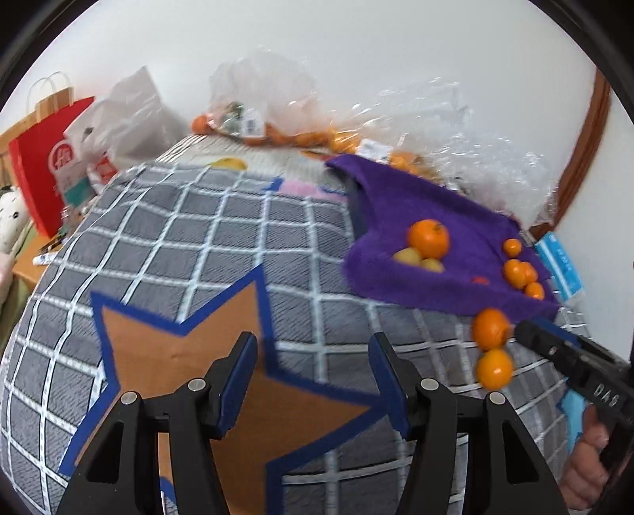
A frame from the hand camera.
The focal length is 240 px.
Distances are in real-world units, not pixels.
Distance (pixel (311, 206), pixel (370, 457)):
220 mm.
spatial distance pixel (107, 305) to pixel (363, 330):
174 mm.
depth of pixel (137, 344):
109 mm.
